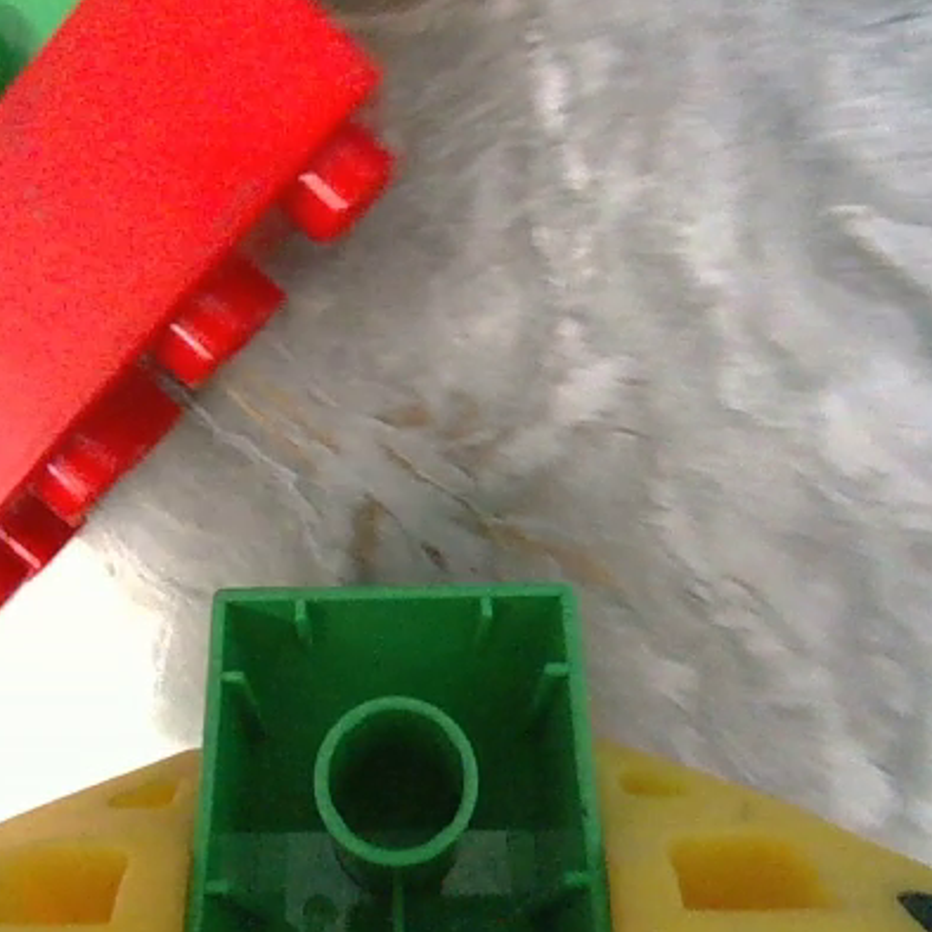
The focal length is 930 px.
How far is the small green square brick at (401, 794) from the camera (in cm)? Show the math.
Physical size: about 3.0 cm
Edge pixels: (202, 797), (594, 792)
Size in the image = sqrt((594 - 202)^2 + (797 - 792)^2) = 392 px
Depth = focal length * physical size / size in the image = 930 * 3.0 / 392 = 7.1 cm
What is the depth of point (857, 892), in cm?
6.2
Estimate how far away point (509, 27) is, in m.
0.09
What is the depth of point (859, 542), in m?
0.11
